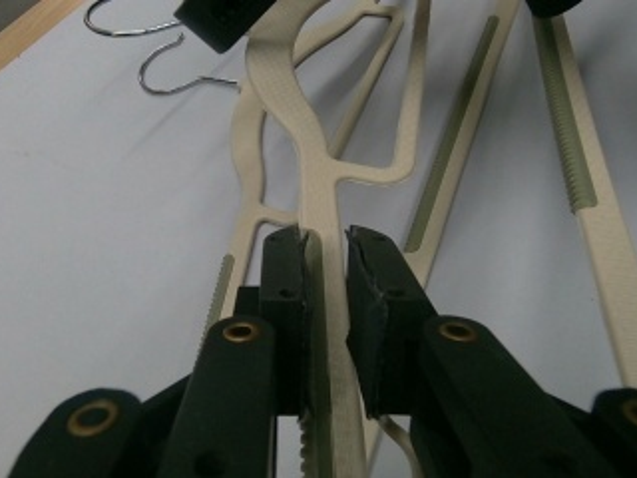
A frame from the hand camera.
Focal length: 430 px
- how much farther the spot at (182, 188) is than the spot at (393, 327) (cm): 14.7
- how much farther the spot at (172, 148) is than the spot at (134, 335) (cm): 4.9
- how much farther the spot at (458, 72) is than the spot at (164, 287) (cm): 3.1
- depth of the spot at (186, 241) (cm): 20.9
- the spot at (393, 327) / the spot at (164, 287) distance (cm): 14.9
